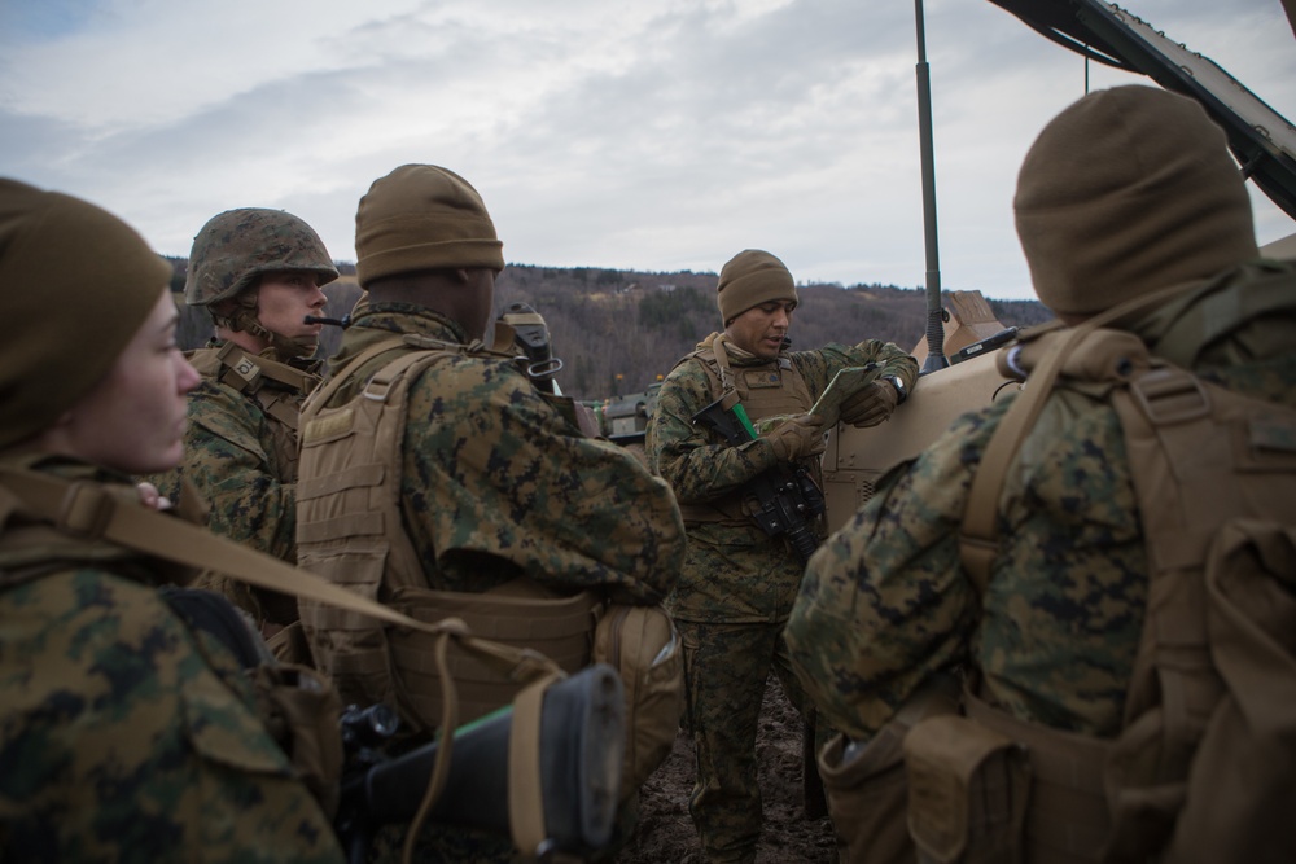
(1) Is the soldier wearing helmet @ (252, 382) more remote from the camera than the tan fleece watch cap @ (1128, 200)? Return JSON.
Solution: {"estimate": true}
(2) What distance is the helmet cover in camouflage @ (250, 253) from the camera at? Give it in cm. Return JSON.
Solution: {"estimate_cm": 221.3}
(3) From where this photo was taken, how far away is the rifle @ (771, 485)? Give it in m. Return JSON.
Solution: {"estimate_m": 2.646}
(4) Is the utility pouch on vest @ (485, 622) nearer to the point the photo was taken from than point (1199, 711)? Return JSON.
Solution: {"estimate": false}
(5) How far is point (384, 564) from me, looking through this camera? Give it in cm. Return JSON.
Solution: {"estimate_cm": 157.4}
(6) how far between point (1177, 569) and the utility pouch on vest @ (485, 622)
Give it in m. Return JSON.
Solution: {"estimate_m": 0.886}
